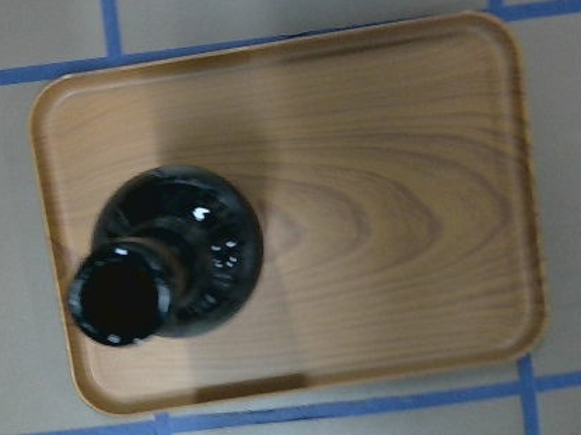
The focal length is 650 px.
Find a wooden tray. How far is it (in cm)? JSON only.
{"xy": [374, 143], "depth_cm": 41.3}
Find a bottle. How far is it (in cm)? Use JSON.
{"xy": [172, 265], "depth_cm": 24.9}
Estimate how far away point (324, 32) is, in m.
0.410
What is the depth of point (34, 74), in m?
0.414
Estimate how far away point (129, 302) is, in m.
0.238
